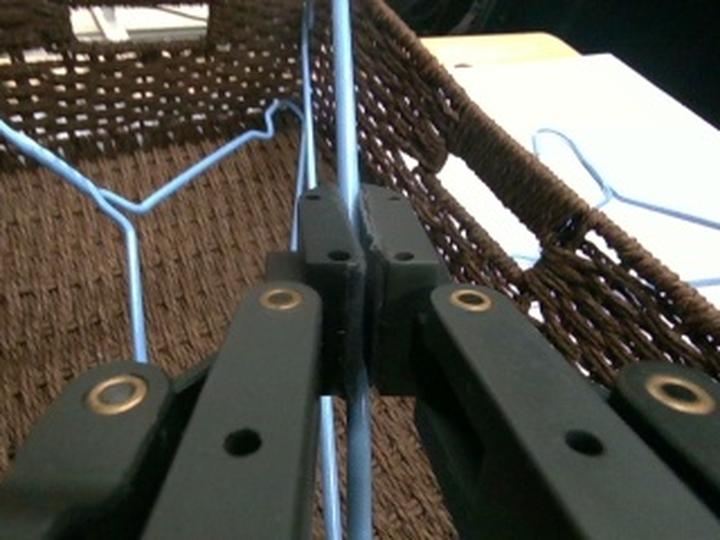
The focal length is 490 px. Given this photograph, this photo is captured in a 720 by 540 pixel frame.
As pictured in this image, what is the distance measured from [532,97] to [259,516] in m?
0.587

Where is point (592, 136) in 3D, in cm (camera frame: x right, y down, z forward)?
(24.3, -14.1, 53.6)

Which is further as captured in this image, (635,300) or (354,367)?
(635,300)

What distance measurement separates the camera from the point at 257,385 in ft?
0.199

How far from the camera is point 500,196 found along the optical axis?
0.260 m

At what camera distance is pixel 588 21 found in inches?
53.54

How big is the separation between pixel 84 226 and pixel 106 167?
0.051 metres

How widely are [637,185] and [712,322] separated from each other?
342 mm

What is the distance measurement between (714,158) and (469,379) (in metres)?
0.659

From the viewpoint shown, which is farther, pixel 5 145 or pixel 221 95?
pixel 221 95

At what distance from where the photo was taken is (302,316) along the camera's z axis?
0.248 ft

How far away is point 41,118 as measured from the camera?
0.905 ft

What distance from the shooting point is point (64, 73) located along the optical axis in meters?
0.267

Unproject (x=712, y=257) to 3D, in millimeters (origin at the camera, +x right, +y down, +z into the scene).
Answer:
(306, -11, 454)

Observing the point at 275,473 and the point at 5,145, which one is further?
the point at 5,145

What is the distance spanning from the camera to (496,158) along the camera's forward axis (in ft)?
0.841

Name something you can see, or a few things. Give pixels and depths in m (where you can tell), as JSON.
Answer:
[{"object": "blue hanger wire", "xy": [340, 102]}, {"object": "basket", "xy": [500, 178], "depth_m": 0.257}]

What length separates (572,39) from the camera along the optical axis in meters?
1.403
